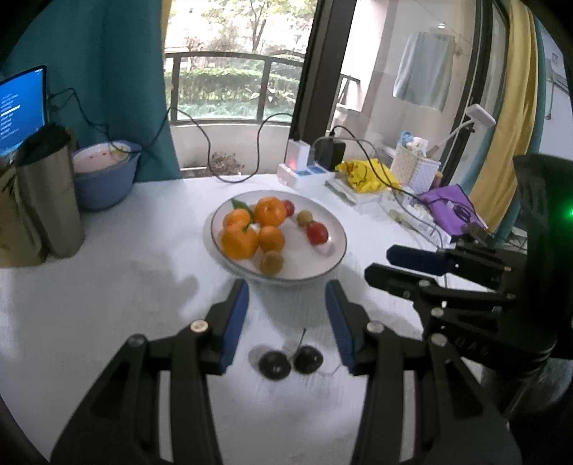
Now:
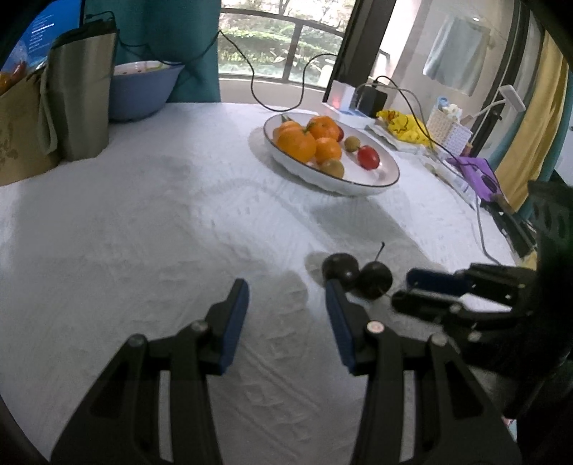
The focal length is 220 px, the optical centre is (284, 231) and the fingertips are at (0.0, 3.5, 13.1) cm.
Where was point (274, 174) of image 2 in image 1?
[223, 271]
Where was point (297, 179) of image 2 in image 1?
[244, 273]
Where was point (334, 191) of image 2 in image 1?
[276, 283]
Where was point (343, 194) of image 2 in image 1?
[285, 284]
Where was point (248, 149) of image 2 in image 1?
[202, 243]
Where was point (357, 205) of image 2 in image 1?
[300, 291]
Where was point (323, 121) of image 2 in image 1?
[269, 204]
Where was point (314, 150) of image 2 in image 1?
[256, 244]
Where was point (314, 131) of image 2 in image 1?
[261, 217]
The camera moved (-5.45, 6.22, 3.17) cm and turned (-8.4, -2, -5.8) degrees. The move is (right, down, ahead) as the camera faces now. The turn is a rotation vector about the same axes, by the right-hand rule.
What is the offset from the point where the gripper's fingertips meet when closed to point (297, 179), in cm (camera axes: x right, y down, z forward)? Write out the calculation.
Same point in image 1: (244, 273)
Lens distortion: small
With the camera's turn undone = (244, 273) rotated by (8.4, 2, 5.8) degrees = (250, 236)
Disparity in y = 236 - 179 = 57 px
Pixels from centre = 236 - 231 = 5 px
Depth = (focal length * move down - pixels from centre * move ahead) / disparity = (220 * 6.22 - 5 * 3.17) / 57 = (1368.4 - 15.85) / 57 = 1352.55 / 57 = 23.7 cm
Right of the camera = (x - centre x) * depth / focal length = (297 - 284) * 23.7 / 220 = 1.4 cm
Down from the camera = (y - centre y) * depth / focal length = (179 - 231) * 23.7 / 220 = -5.6 cm
Offset = (right, down, depth) - fingertips = (1.4, -5.6, 23.7) - (0.0, 3.5, 13.1) = (1.4, -9.1, 10.6) cm
Would the fingertips close on that exact spot? no
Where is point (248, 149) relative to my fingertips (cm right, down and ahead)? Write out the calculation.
Same point in image 1: (202, 243)
Lens distortion: too large to triangulate
Estimated depth ≈ 24.7 cm
Right of the camera ≈ -4.3 cm
Down from the camera ≈ -9.7 cm
Offset = (right, down, depth) - fingertips = (-4.3, -9.7, 24.7) - (0.0, 3.5, 13.1) = (-4.3, -13.2, 11.6) cm
Would the fingertips close on that exact spot? no
